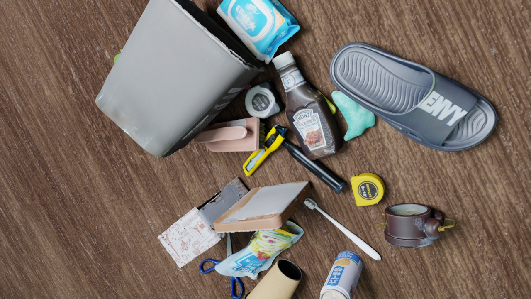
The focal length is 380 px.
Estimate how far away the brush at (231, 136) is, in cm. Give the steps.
Edge pixels: (195, 136), (260, 134)
Physical size across the line of sight ~ 12.5 cm
Size in pixels = sqrt((260 - 195)**2 + (136 - 134)**2) = 65 px
Depth = focal length * physical size / size in pixels = 380 * 12.5 / 65 = 73.1 cm
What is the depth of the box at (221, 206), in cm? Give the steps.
Edge pixels: (160, 242), (308, 182)
Physical size across the line of sight ~ 30.7 cm
Size in pixels = sqrt((308 - 160)**2 + (242 - 182)**2) = 160 px
Depth = focal length * physical size / size in pixels = 380 * 30.7 / 160 = 72.9 cm
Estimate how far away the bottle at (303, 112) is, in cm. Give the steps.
Edge pixels: (281, 53), (328, 156)
Physical size across the line of sight ~ 20.0 cm
Size in pixels = sqrt((328 - 281)**2 + (156 - 53)**2) = 113 px
Depth = focal length * physical size / size in pixels = 380 * 20.0 / 113 = 67.3 cm
